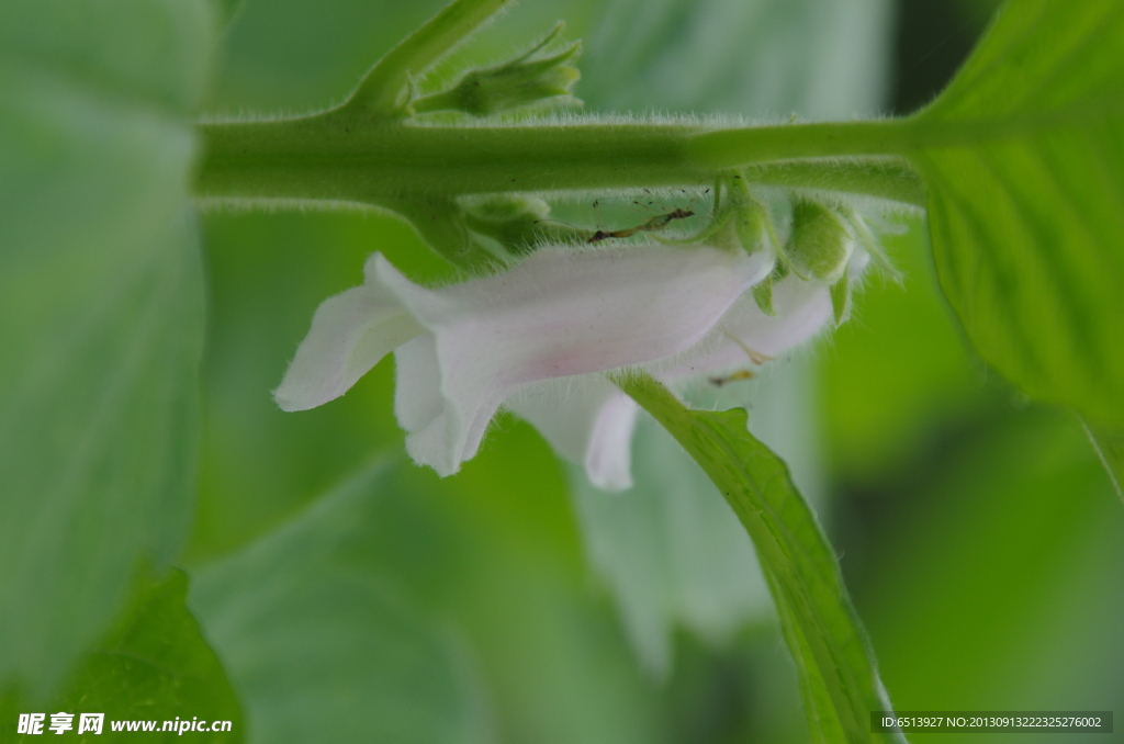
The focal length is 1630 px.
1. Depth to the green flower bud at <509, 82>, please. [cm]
10
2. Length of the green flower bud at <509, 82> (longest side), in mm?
11
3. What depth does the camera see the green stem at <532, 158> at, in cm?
9
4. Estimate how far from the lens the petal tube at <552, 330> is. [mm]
95
